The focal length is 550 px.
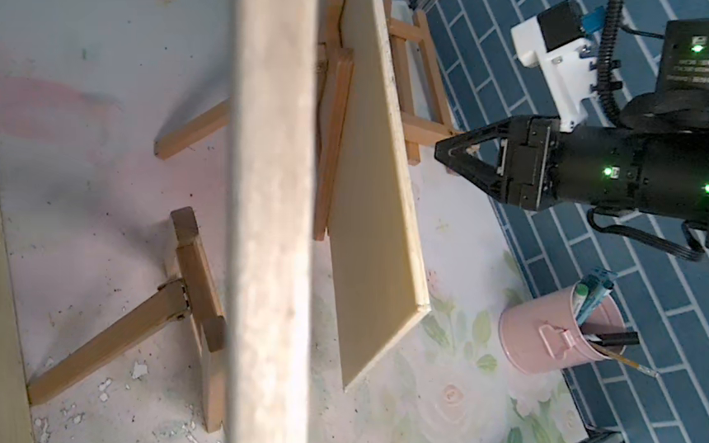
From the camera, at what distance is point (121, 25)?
2.149ft

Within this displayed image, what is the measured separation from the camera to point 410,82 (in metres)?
0.92

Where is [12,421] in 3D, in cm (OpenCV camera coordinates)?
(-30.1, 16.6, 44.5)

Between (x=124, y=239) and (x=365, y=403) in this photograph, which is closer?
(x=124, y=239)

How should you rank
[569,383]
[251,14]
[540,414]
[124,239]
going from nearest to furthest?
[251,14], [124,239], [540,414], [569,383]

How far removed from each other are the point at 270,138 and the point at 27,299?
53.9 cm

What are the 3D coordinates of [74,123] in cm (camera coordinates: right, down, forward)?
(-31.7, -10.3, 57.6)

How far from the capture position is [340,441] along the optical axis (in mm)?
632

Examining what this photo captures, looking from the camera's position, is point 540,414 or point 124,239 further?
point 540,414

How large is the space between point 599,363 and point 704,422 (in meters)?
0.14

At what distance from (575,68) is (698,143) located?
0.318 ft

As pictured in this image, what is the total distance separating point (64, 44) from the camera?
601mm

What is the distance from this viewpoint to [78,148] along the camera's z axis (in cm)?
56.9

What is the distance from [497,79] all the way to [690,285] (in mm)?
393

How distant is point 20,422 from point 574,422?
2.382 ft

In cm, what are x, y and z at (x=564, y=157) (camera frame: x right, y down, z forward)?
(15.2, -4.5, 45.4)

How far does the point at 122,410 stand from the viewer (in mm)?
508

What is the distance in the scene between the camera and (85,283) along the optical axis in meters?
0.53

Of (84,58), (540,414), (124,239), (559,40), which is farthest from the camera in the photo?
(540,414)

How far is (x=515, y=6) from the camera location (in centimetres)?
93.8

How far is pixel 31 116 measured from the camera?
55.1cm

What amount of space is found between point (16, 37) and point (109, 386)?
38.3 cm

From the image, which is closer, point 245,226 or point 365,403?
point 245,226
